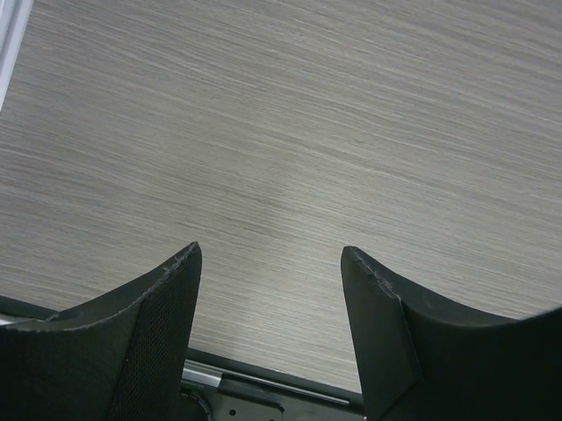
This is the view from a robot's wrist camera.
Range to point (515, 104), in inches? 14.0in
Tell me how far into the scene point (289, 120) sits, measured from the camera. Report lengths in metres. 0.342m
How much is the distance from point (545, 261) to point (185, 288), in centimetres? 39.4cm
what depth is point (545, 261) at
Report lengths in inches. 14.2in
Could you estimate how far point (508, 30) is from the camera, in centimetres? 35.6cm
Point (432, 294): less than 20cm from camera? Yes
